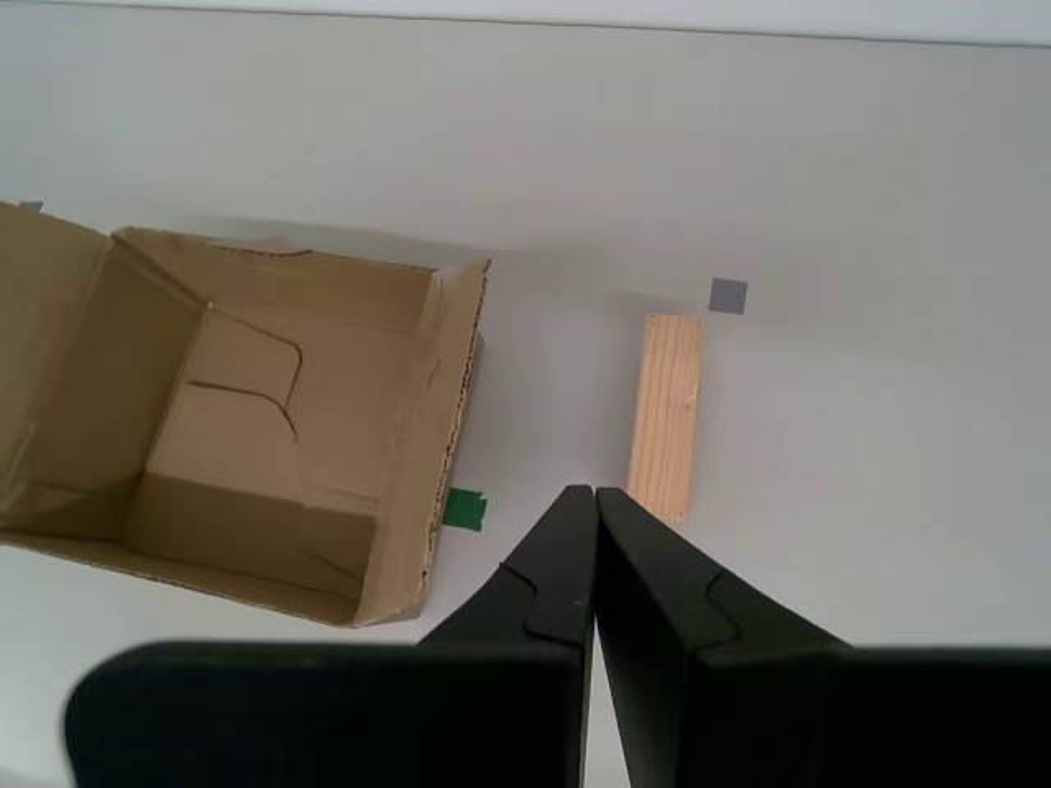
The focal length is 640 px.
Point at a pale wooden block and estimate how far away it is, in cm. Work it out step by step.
Position in the image: (669, 416)
Edges: (635, 414), (697, 422)
Span in the image = √((697 - 635)² + (422 - 414)²) = 63 px
Real span ≈ 3.6 cm
Distance from the camera = focal length · real span / span in the image = 640 · 3.6 / 63 = 36.6 cm
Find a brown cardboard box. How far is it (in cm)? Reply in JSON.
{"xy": [248, 445], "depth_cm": 45.9}
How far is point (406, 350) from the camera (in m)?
0.471
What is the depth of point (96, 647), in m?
0.440
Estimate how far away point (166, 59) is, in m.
0.591
